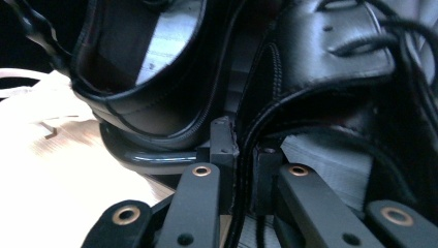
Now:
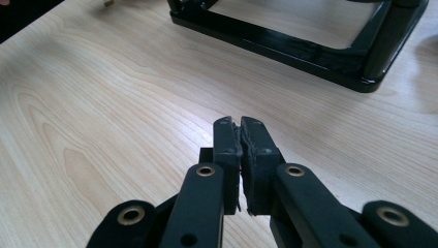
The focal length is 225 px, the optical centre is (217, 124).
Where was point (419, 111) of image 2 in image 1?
out of view
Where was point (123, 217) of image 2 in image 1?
on the gripper
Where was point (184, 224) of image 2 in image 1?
on the gripper
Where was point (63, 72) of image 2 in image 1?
out of view
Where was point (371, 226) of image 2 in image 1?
on the gripper
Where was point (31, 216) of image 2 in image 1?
out of view
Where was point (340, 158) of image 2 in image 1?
out of view
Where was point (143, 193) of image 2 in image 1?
out of view
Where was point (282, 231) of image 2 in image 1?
on the gripper
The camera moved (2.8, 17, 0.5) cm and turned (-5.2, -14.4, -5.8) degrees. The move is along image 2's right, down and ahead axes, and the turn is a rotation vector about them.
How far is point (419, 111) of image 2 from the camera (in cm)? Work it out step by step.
Match in image 1: out of view, so can't triangulate
Estimated depth ≈ 17.7 cm
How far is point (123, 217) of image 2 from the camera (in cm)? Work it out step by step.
Match in image 1: it moves with the camera, so can't triangulate
Estimated depth ≈ 5.7 cm
